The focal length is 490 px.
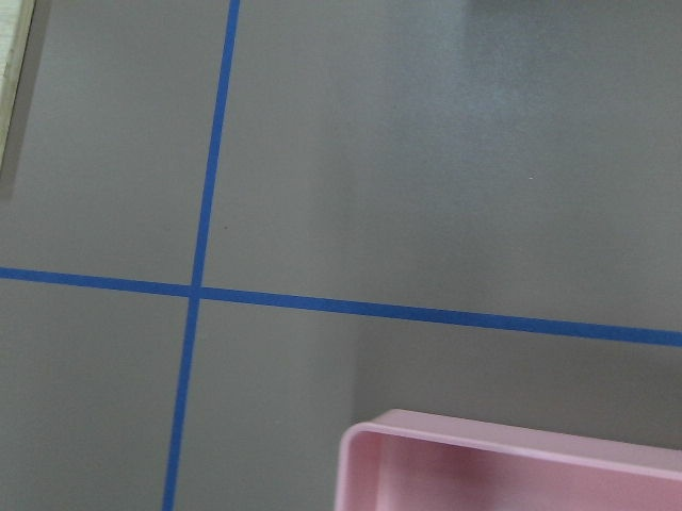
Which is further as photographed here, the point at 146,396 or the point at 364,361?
the point at 146,396

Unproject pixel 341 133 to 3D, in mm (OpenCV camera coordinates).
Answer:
(-1, -101, 414)

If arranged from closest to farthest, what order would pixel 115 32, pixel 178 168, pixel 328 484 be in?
pixel 328 484
pixel 178 168
pixel 115 32

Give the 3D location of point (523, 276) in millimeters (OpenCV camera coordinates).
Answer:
(136, 17, 369)

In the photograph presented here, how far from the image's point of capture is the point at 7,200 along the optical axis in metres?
0.482

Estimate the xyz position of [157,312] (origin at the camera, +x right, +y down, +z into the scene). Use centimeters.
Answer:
(-16.2, 5.1, 43.2)

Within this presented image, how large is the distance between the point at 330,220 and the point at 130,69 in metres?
0.250

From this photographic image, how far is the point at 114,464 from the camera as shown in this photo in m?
0.424

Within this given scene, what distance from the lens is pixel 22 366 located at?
45.6 cm

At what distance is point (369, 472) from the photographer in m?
0.334

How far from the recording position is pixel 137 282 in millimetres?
439

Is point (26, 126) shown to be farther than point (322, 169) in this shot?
Yes

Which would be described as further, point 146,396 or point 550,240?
point 146,396

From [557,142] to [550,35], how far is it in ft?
0.284

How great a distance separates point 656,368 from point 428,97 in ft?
0.860

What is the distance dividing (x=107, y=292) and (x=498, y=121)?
367 mm

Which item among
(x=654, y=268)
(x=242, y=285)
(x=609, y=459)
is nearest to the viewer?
(x=609, y=459)

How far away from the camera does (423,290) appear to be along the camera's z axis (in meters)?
0.384

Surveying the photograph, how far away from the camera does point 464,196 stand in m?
0.385

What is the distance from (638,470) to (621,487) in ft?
0.364

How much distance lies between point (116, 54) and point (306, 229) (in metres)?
0.262

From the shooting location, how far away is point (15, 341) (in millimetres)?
461

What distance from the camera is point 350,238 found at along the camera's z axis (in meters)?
0.402
